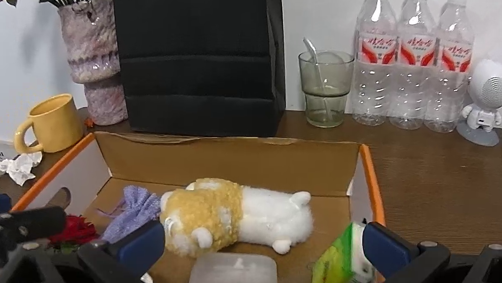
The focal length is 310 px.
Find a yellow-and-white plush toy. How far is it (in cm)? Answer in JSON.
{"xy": [213, 214], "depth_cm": 23.1}
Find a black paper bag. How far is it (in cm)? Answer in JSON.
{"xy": [197, 0], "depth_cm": 38.6}
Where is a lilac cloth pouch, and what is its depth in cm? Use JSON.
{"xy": [141, 206], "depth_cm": 30.0}
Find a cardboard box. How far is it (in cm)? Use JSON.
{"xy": [92, 174], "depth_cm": 35.4}
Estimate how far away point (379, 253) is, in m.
0.12
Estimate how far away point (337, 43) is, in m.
0.49
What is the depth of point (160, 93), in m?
0.47
